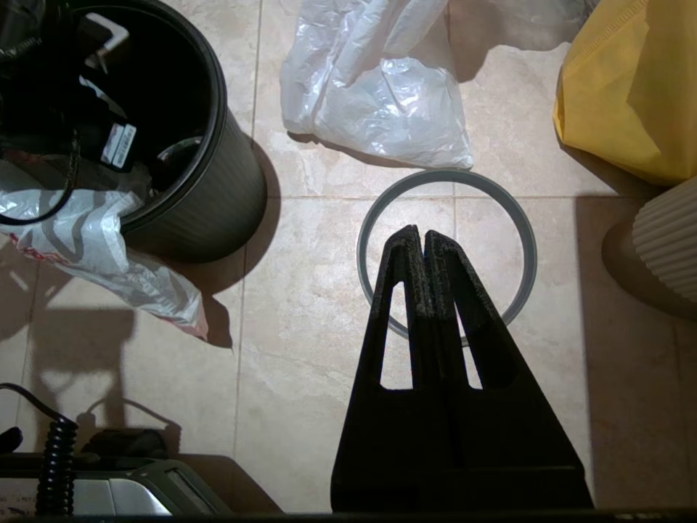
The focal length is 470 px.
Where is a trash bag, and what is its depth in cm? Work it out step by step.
Pixel: (369, 86)
Endpoints: (281, 83), (457, 83)
Apparent size = 457 - 281 = 176 px
Actual size ≈ 25.0 cm
Depth = focal length × actual size / apparent size = 470 × 25.0 / 176 = 66.8 cm
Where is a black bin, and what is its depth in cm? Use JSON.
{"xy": [198, 220], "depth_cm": 49.1}
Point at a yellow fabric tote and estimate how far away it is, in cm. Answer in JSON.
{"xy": [682, 88], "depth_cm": 49.4}
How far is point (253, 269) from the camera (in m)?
0.672
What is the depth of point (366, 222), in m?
0.675
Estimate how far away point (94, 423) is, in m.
0.644
